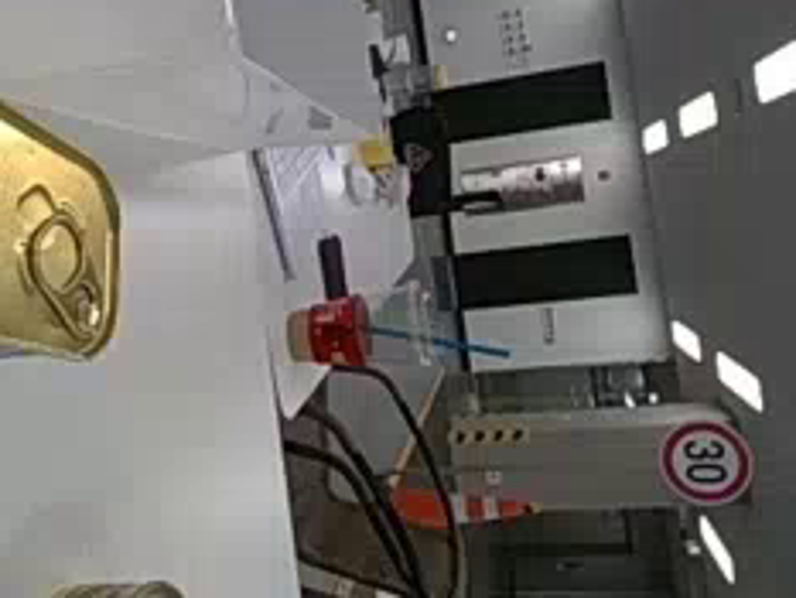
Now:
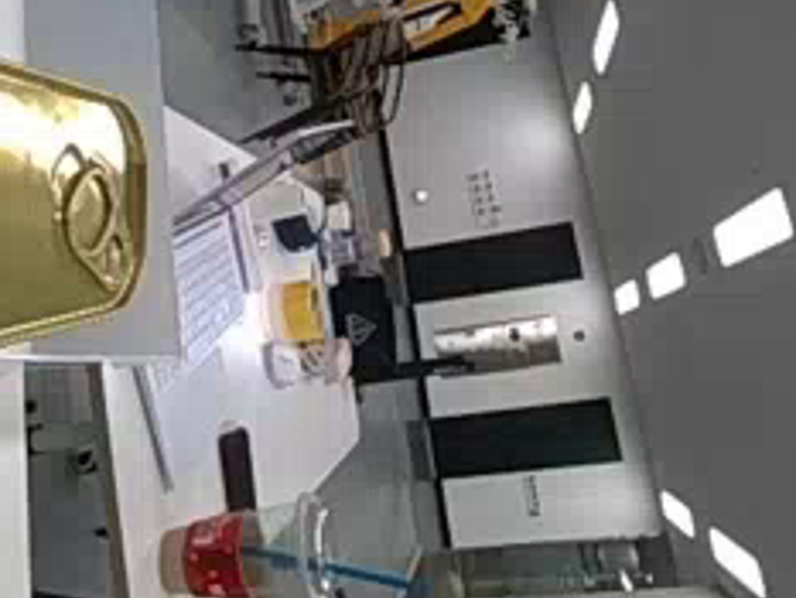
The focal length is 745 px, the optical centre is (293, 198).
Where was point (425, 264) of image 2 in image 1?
[455, 104]
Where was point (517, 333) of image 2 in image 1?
[542, 172]
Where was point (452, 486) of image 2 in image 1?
[472, 316]
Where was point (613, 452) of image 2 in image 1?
[629, 286]
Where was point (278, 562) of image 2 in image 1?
[389, 335]
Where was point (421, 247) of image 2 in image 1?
[450, 87]
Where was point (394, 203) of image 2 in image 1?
[423, 43]
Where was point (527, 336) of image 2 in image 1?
[552, 176]
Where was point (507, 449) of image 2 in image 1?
[527, 282]
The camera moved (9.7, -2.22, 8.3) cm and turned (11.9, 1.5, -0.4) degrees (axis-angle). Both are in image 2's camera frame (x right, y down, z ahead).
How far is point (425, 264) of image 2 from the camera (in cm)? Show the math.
Match in image 1: (455, 104)
Lens distortion: small
With the camera's turn undone = (455, 104) rotated by (-11.9, -1.5, 0.4) degrees = (434, 261)
Parallax in x = 434 - 425 = 9 px, too small to triangulate
Depth ≈ 749.7 cm
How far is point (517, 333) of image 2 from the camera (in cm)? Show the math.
Match in image 1: (542, 172)
Lens distortion: small
With the camera's turn undone = (542, 172) rotated by (-11.9, -1.5, 0.4) degrees = (524, 329)
Parallax in x = 524 - 517 = 7 px, too small to triangulate
Depth ≈ 727.6 cm
